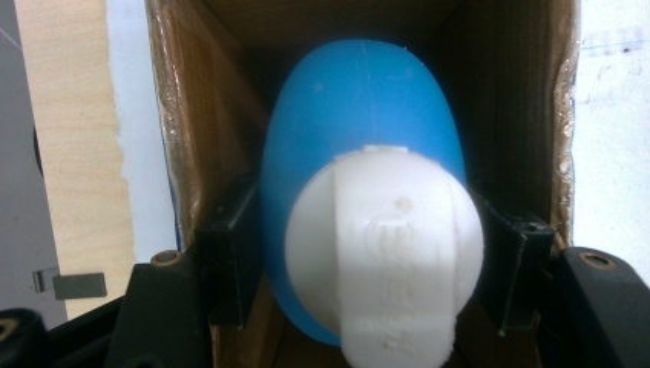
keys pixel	not visible
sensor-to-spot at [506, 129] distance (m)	0.101
